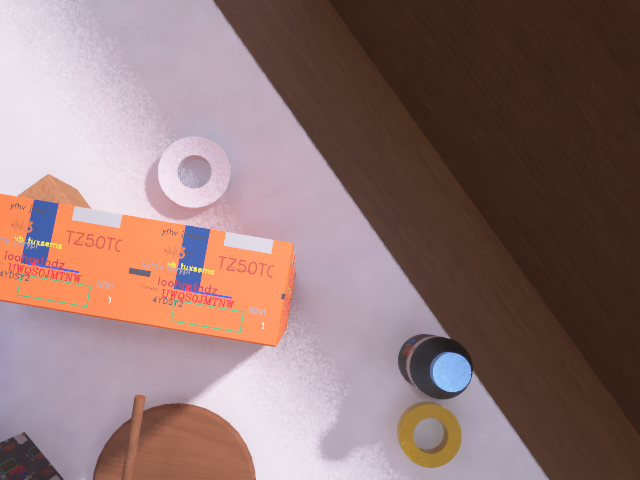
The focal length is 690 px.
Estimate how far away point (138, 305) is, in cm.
36.2
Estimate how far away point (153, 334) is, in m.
0.647
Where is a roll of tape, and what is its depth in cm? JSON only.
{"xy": [446, 444], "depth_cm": 62.6}
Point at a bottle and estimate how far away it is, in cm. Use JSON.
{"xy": [435, 365], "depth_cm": 53.5}
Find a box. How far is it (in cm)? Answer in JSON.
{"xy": [145, 271], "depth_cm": 36.4}
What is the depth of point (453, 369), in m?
0.535
